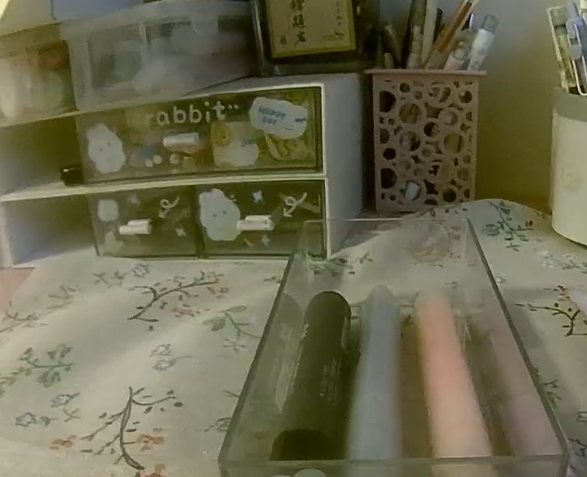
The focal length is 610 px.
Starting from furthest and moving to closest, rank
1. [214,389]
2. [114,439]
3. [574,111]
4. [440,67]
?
[440,67], [574,111], [214,389], [114,439]

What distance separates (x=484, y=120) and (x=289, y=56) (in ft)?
0.498

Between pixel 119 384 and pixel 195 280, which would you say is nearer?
pixel 119 384

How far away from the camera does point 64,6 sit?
0.286m

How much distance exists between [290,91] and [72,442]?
7.63 inches

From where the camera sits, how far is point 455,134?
38.7cm

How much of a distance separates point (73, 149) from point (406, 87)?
0.221 meters

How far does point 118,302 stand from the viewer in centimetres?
29.8

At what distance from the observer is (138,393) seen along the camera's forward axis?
0.218 meters

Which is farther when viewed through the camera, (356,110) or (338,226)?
(356,110)

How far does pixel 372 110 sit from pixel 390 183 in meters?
0.052

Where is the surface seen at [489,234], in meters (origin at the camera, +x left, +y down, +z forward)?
(-0.113, -0.005, 0.344)

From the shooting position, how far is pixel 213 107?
0.314 metres

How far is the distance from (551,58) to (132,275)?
0.319 meters

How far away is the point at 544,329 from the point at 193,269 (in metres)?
0.180

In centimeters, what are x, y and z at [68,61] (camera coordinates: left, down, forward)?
(12.9, -10.5, 32.3)

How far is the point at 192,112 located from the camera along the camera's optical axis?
319mm

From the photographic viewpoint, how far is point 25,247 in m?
0.390

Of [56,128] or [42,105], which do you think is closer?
[42,105]

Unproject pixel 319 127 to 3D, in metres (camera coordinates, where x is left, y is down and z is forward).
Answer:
(-0.012, -0.056, 0.305)

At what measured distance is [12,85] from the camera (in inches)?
12.66

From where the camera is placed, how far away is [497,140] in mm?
430

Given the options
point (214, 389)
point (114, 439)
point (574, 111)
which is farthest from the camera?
point (574, 111)
